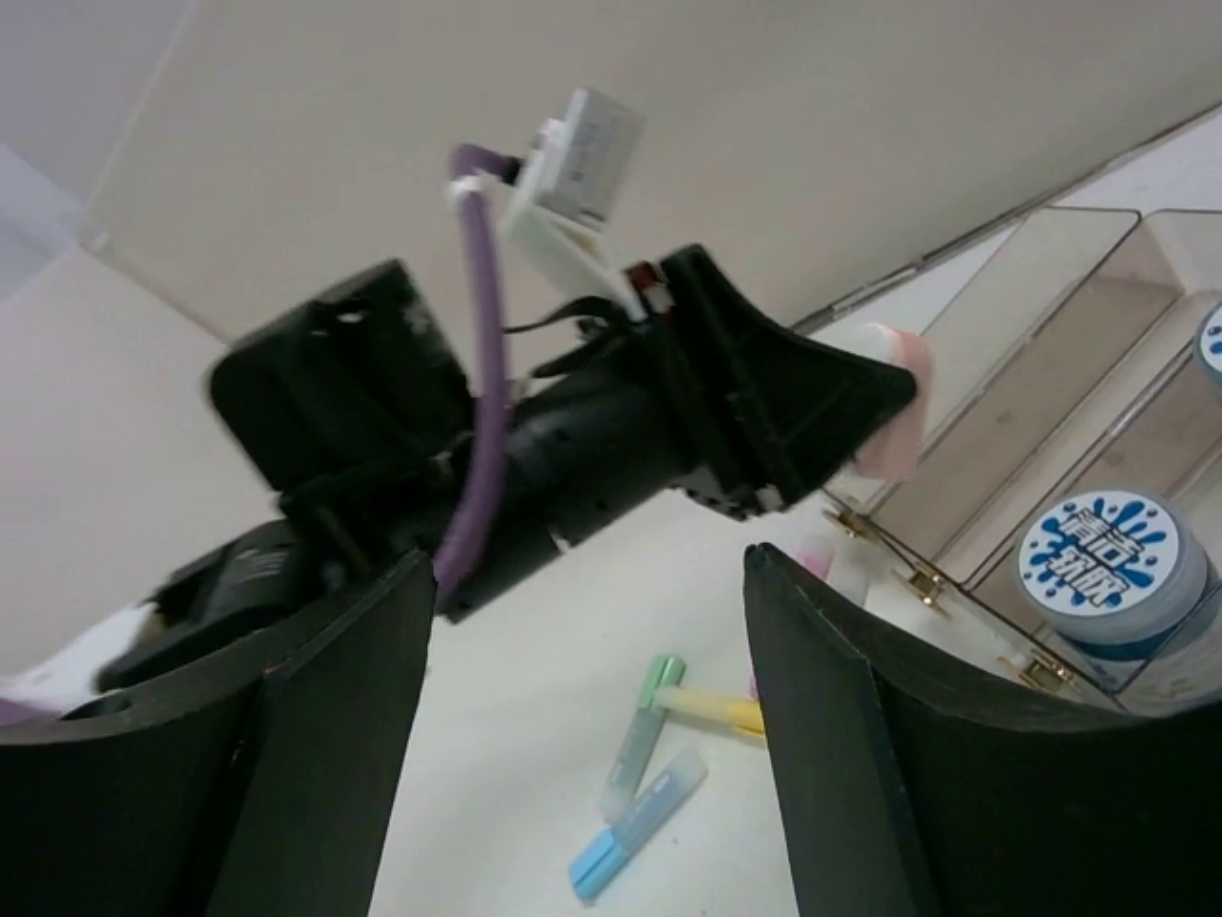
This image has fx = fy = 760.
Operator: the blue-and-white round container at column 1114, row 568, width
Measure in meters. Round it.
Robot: Probably around 0.06 m.
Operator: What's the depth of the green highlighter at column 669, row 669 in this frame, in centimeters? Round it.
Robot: It's roughly 54 cm from the lens.
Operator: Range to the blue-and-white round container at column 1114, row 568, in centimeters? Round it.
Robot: Estimated at 29 cm.
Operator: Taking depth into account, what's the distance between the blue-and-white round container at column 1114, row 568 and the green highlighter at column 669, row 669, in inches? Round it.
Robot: ~12 in
